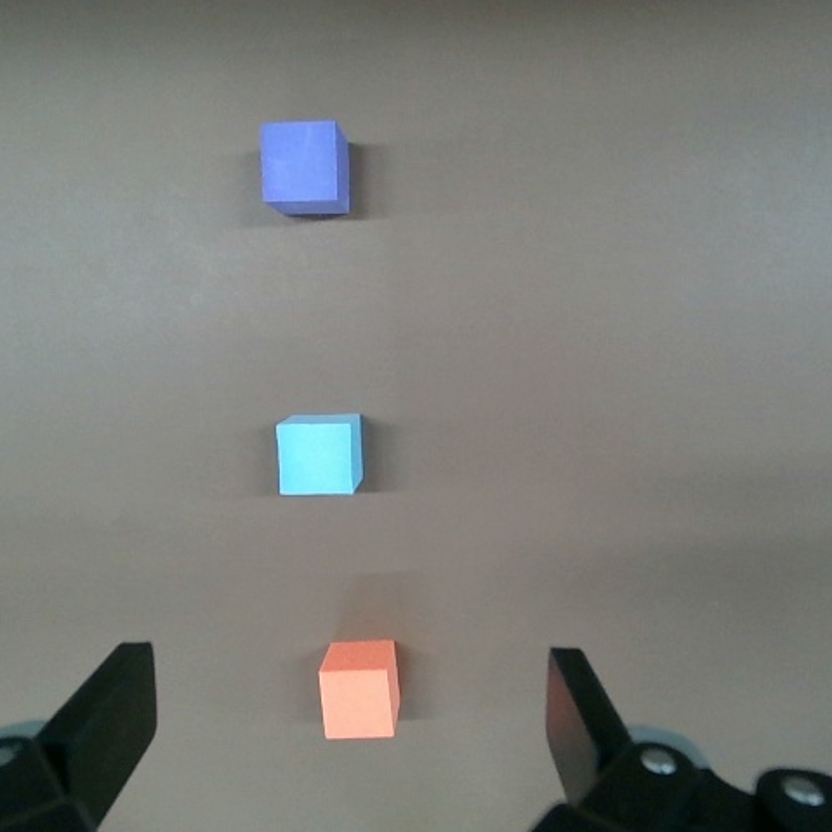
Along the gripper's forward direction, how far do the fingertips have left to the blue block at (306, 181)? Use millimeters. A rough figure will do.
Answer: 381 millimeters along the approach axis.
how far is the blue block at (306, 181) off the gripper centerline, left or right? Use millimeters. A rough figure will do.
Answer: From here, 59 millimeters to the left.
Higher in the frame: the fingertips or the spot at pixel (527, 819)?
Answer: The fingertips are higher in the frame.
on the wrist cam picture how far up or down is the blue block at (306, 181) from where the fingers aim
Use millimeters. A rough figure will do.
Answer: 200 millimeters up relative to the gripper axis.
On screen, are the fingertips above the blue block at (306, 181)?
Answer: No.
